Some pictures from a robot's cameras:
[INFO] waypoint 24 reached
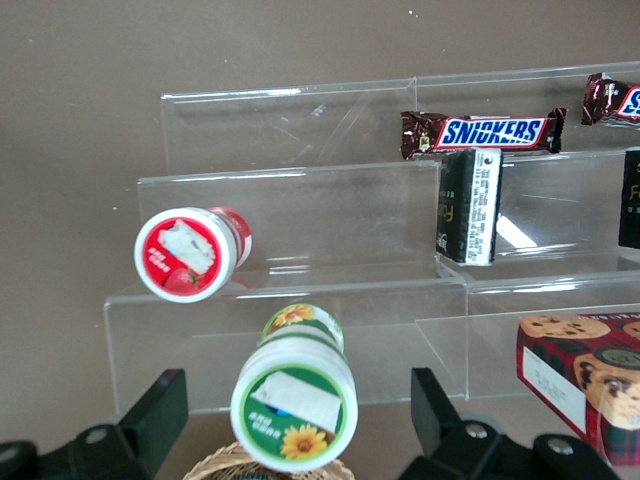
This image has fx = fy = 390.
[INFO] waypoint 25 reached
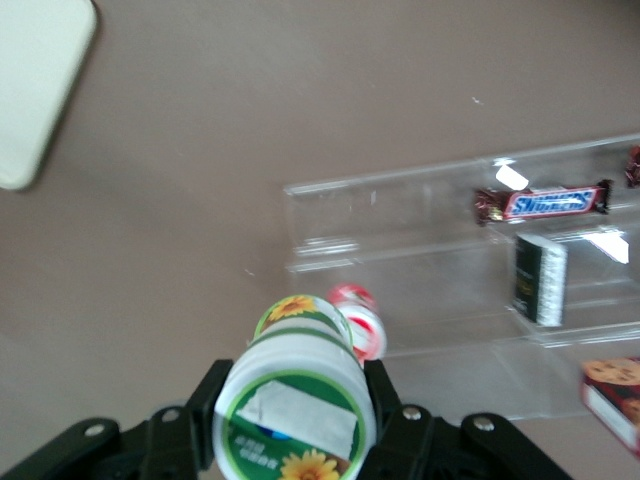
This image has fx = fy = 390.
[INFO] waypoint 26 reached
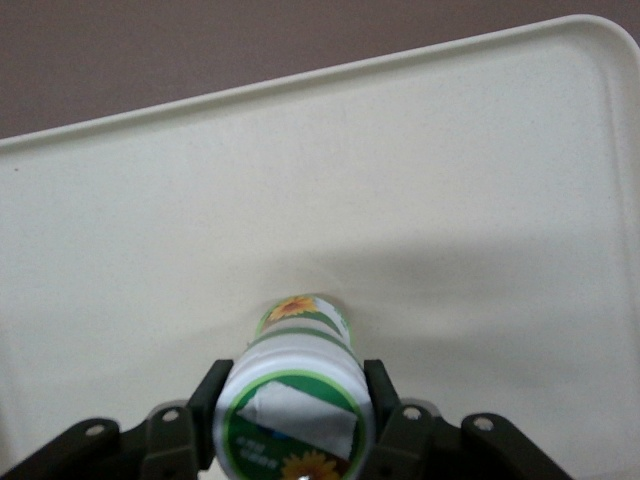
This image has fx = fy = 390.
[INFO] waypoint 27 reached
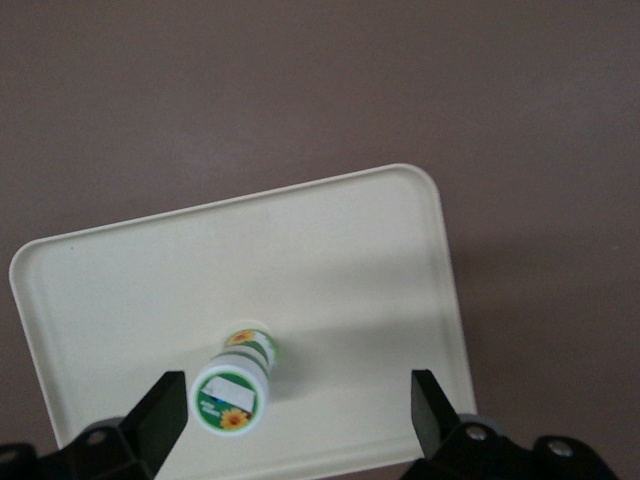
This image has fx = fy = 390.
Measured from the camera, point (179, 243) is 13.3 inches away.
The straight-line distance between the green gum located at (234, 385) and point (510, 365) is 9.8 inches.
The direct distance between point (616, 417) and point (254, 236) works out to 14.6 inches.
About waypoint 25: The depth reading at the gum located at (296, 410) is 4.8 inches.
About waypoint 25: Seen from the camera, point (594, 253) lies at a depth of 17.9 inches.
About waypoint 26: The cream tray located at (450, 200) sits 8.2 inches from the camera.
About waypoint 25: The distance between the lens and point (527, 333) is 14.2 inches.
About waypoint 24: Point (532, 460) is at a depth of 3.6 inches.
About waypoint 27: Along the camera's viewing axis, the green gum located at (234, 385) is 9.9 inches out.
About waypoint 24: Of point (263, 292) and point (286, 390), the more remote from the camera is point (263, 292).
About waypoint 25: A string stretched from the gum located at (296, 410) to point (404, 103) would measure 16.2 inches.
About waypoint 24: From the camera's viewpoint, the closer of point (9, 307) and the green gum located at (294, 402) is the green gum located at (294, 402).
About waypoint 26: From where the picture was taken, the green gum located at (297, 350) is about 4.9 inches away.
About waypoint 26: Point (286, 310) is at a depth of 7.2 inches.
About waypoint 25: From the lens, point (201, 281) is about 20.0 inches away.
